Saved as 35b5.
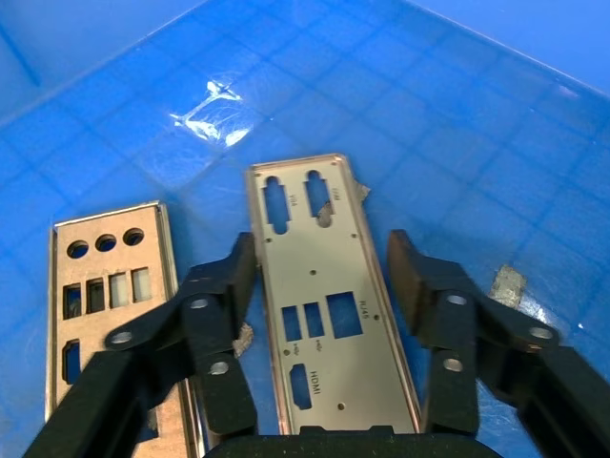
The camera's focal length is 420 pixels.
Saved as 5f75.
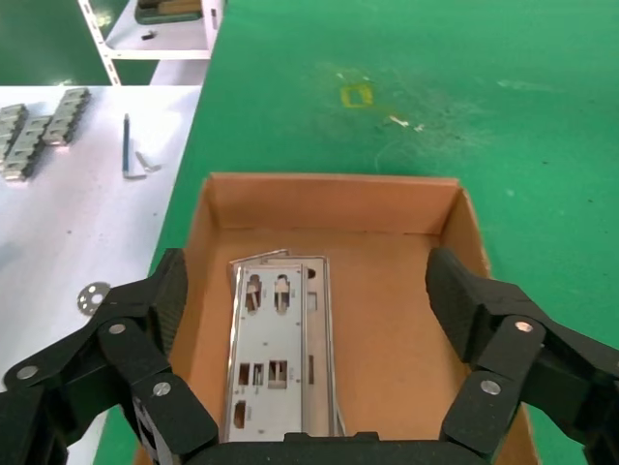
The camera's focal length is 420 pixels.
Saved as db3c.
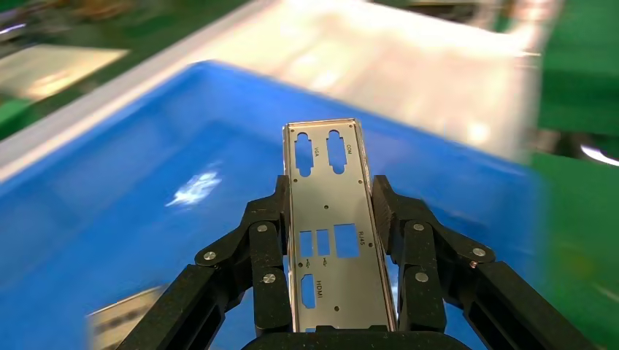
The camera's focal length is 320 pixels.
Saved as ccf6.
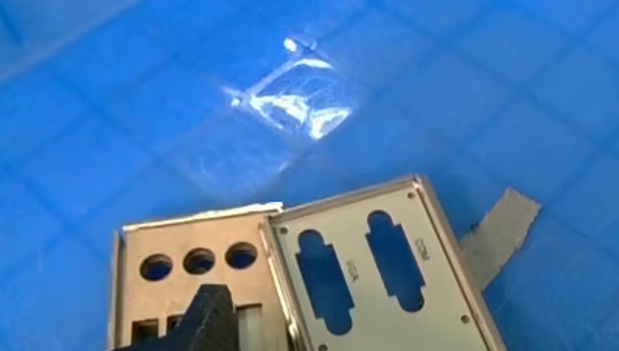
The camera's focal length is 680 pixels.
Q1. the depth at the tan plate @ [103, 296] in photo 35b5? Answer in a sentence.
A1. The depth is 15.7cm.

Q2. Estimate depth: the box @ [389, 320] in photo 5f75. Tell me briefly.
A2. 29.0cm, roughly.

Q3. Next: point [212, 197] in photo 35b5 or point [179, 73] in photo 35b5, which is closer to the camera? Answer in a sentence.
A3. Pretty sure it's point [212, 197] in photo 35b5.

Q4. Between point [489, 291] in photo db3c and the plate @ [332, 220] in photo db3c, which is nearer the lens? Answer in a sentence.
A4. The closer one is point [489, 291] in photo db3c.

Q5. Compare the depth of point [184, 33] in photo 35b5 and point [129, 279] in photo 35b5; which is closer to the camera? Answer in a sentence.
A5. The closer one is point [129, 279] in photo 35b5.

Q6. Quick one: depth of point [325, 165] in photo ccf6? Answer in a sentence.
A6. It's about 20.5cm away.

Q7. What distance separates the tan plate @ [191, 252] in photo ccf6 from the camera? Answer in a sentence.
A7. That's 18.2cm.

